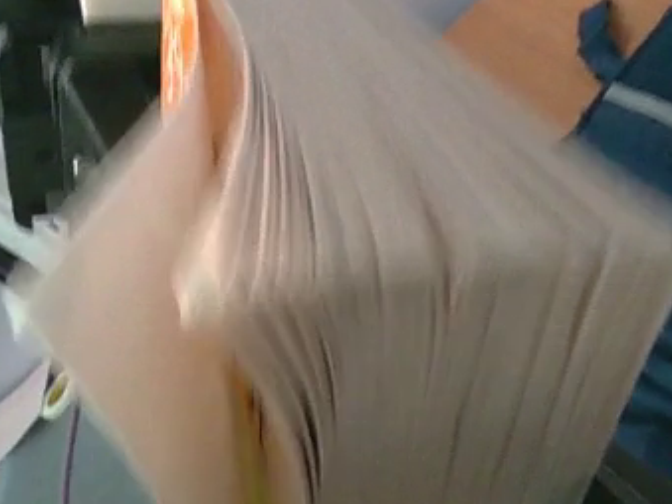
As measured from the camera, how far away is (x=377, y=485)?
74 mm

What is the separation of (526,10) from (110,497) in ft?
1.876

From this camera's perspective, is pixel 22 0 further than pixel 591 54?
No

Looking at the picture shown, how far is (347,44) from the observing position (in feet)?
0.302

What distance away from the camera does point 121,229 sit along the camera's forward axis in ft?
0.250

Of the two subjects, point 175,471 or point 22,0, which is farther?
point 22,0

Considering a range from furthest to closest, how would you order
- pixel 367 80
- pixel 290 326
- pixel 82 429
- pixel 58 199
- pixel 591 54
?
1. pixel 82 429
2. pixel 591 54
3. pixel 58 199
4. pixel 367 80
5. pixel 290 326

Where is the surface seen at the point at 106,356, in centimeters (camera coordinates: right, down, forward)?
(-2.1, 1.0, 7.1)

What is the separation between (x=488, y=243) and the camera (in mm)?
63

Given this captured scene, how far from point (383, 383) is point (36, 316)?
0.032 m

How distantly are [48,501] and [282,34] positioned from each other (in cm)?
79.9

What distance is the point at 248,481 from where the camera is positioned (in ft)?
0.257

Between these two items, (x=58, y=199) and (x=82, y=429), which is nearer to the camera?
(x=58, y=199)

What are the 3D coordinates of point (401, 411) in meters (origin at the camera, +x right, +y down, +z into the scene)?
(0.005, 0.014, 0.069)

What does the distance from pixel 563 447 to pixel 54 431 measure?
2.918 ft

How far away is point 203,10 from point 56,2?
0.188 metres

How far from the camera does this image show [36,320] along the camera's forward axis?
0.069 meters

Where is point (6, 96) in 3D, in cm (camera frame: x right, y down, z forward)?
(-9.0, -4.2, 20.1)

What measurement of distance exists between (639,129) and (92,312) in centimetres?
36.4

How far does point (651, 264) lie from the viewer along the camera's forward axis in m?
0.065

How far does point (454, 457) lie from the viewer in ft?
0.243

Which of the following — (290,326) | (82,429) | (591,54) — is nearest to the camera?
(290,326)

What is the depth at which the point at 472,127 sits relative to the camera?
3.10 inches
